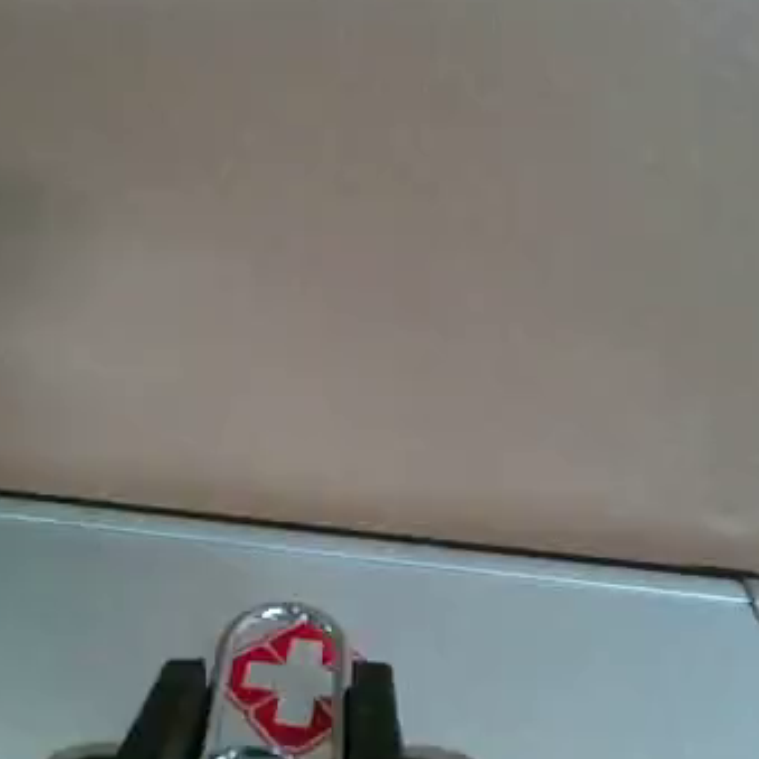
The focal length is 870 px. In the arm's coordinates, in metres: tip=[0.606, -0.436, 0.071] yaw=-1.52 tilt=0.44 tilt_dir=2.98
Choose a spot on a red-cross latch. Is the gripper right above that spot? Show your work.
Red-cross latch: pixel (283, 683)
Going straight down, the gripper lands at: (280, 708)
Error right in the image ~ -0.001 m
Error up in the image ~ -0.003 m
Image right, in the arm's axes = (cos(yaw), sin(yaw)) = (cos(-1.52), sin(-1.52)) = (0.051, -0.999)
Image up, in the arm's axes = (-sin(yaw), cos(yaw)) = (0.999, 0.051)
Move = error right * image right + error up * image up = -0.001 * (0.051, -0.999) + (-0.003) * (0.999, 0.051) = (-0.003, 0.001) m
Target = tip + move = (0.606, -0.436) + (-0.003, 0.001) = (0.603, -0.435) m
Distance to move = sqrt((-0.003)**2 + 0.001**2) = 0.003 m
Lined up (within 0.02 m)? 0.003 < 0.02, so yes
